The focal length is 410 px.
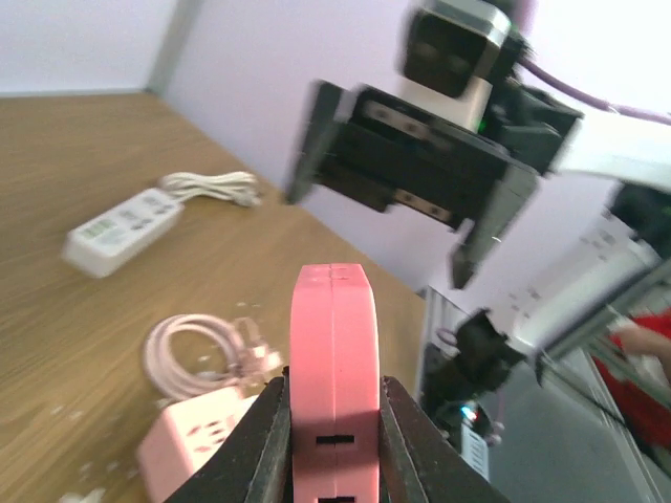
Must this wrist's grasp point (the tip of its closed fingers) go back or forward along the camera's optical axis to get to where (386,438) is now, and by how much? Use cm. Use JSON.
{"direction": "back", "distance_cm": 2.3}

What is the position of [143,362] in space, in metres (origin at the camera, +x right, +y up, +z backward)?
(-0.182, -0.101, -0.390)

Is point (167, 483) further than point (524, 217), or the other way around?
point (524, 217)

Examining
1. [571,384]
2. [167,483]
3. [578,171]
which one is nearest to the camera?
[167,483]

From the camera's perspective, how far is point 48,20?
55.3 cm

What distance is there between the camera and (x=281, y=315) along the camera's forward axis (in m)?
0.555

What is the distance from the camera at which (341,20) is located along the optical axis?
72.6 cm

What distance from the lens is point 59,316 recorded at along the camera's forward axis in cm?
37.3

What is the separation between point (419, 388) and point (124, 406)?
41.2 centimetres

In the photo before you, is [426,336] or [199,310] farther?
[426,336]

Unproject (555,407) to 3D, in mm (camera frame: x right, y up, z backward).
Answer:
(448, -306, -825)

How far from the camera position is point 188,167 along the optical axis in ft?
2.296

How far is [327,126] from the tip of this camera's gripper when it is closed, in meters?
0.165

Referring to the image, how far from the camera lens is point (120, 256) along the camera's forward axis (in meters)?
0.441

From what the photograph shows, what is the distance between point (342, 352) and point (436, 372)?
58.0 centimetres

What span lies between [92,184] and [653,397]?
158.8 centimetres

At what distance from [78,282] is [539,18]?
28.88 inches

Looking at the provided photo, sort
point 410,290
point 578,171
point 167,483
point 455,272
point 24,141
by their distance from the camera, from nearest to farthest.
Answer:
point 455,272
point 167,483
point 578,171
point 24,141
point 410,290

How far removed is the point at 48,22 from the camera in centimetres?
55.6

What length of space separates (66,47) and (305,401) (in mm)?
740

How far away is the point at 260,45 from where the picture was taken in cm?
77.5

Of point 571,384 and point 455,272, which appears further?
point 571,384

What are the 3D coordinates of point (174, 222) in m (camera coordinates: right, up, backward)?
(-0.220, 0.046, -0.566)

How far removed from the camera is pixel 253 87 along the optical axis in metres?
0.809

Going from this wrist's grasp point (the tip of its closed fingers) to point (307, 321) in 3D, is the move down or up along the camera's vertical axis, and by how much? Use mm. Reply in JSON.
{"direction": "up", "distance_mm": 22}

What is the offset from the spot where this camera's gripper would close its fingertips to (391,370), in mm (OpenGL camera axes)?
(84, -135, -512)

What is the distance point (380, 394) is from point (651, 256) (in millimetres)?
500
